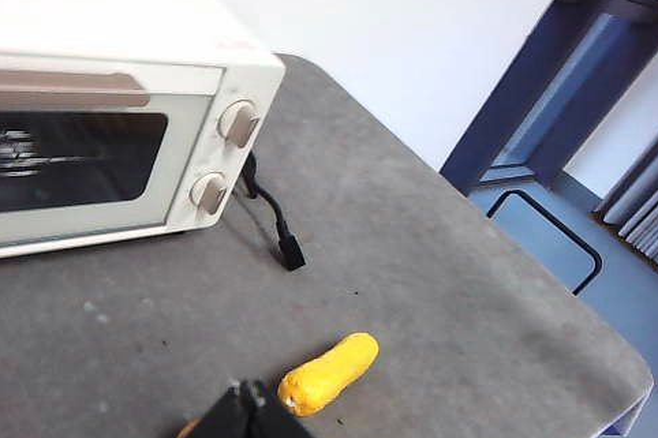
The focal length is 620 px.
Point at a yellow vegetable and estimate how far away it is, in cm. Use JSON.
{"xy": [314, 384], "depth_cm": 49.9}
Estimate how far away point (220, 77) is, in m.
0.471
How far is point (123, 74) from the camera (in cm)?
41.6
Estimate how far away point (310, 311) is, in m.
0.618
